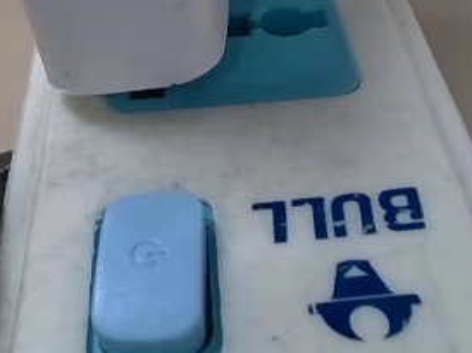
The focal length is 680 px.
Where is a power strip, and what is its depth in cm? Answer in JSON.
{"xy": [295, 128], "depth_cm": 7.8}
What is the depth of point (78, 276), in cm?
6.9
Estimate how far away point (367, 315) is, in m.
0.064
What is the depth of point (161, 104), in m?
0.081
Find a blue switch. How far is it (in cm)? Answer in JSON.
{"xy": [149, 276], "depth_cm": 6.6}
